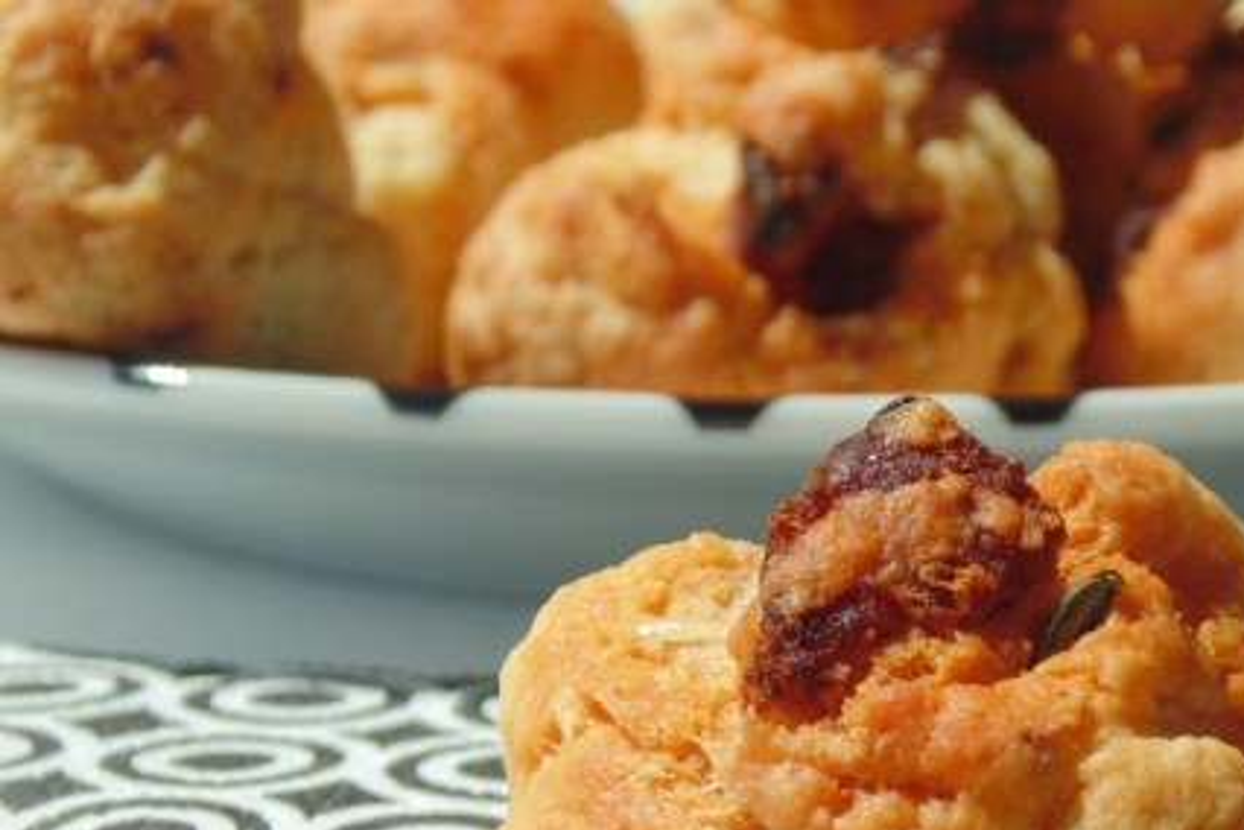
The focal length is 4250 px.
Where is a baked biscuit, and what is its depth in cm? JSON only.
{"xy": [918, 784], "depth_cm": 23.0}
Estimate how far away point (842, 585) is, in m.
0.234
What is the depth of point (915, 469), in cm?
23.8
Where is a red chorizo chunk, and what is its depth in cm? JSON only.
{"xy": [892, 553], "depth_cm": 23.5}
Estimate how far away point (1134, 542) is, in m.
0.244
